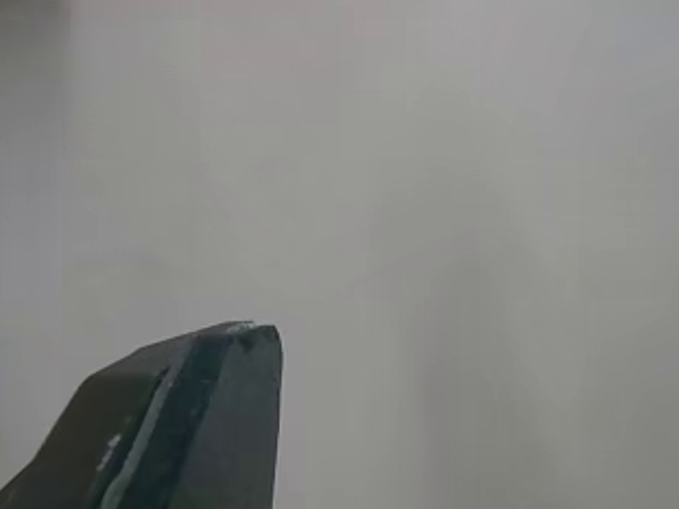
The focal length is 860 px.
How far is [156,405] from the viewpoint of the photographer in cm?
7.2

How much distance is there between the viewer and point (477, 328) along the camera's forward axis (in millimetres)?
175

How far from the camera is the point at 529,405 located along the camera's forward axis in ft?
0.520

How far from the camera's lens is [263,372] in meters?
0.096

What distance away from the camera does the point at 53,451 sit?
0.070m

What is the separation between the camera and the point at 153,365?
0.260ft
